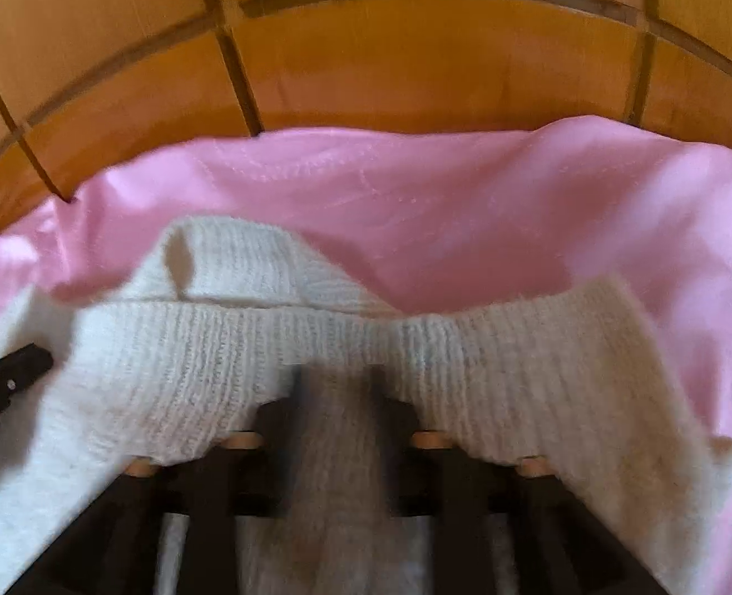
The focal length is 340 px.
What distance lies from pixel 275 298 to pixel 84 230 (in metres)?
0.254

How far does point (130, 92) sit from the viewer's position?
236mm

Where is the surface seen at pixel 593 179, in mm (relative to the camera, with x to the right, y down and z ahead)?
(156, -77, 182)

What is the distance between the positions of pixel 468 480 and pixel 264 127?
1.019 feet

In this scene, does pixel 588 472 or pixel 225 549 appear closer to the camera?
pixel 225 549

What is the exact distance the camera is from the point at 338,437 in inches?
4.07

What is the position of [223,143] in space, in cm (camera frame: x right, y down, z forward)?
(-12.6, -13.9, 26.5)

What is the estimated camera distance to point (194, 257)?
142 millimetres

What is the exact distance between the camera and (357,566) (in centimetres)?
7.9

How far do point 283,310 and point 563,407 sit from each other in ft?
0.361

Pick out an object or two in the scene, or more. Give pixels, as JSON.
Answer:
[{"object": "pink cloth", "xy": [532, 210]}]

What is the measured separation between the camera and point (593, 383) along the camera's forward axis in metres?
0.101

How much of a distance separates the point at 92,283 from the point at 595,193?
0.362 meters

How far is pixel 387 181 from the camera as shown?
8.35 inches

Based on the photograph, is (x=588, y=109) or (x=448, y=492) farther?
(x=588, y=109)

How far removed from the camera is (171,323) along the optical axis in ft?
0.416

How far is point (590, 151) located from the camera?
0.199 meters

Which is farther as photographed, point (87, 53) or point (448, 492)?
point (87, 53)
